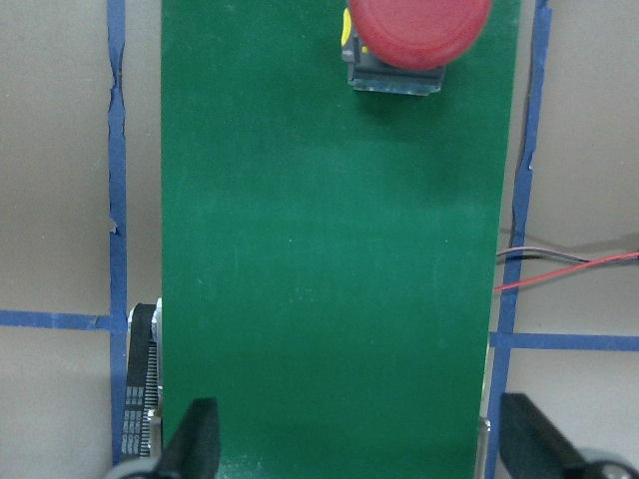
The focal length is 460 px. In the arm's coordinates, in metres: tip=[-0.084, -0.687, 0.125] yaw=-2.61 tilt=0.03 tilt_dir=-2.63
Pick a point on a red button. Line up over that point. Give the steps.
Red button: at (411, 34)
Where the gripper would land: (343, 353)
Offset right in the image ≈ 0.019 m
Offset up in the image ≈ 0.121 m
Image right, in the arm's axes = (cos(yaw), sin(yaw)) = (cos(-2.61), sin(-2.61)) = (-0.862, -0.507)
Image up, in the arm's axes = (-sin(yaw), cos(yaw)) = (0.507, -0.862)
Move = offset right × image right + offset up × image up = 0.019 × (-0.862, -0.507) + 0.121 × (0.507, -0.862) = (0.045, -0.114) m
Target = tip + move = (-0.084, -0.687) + (0.045, -0.114) = (-0.039, -0.801) m
Distance to move = √(0.045² + (-0.114)²) = 0.123 m
Already lined up (within 0.02 m)? 0.123 ≥ 0.02, so no
